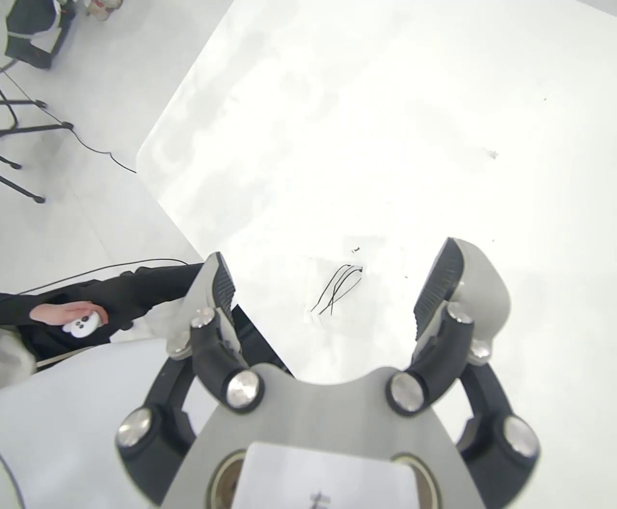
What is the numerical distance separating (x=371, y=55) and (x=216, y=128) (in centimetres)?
29.3

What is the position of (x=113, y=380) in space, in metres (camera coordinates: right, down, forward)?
(-0.242, 0.161, 0.243)

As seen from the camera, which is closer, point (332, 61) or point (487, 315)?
point (487, 315)

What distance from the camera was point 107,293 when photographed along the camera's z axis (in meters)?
0.633

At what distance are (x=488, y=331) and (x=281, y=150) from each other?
360mm

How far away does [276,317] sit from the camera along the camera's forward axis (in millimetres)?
346

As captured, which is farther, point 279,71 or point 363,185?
point 279,71

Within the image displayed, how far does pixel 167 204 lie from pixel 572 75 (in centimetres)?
64.2

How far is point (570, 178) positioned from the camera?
0.812 ft

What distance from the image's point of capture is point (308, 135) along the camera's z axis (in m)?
0.345

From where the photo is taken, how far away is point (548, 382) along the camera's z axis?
0.243 m

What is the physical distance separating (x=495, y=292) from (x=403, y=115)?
0.302m

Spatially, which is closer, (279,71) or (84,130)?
(279,71)

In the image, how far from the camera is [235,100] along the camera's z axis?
38.8 cm

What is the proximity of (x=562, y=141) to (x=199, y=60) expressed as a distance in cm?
59.4

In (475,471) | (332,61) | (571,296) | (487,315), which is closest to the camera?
(475,471)

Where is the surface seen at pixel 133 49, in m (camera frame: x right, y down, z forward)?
(-1.334, -1.299, 1.472)

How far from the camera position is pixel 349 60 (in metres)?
0.332

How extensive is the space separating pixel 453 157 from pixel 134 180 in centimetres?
187.3

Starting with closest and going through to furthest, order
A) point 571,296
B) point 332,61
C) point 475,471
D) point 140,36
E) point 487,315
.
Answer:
point 475,471, point 487,315, point 571,296, point 332,61, point 140,36

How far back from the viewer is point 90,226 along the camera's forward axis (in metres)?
1.520

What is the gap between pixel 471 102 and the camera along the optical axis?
282 millimetres

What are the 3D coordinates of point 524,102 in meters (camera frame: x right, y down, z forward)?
(0.244, -0.167, 0.265)
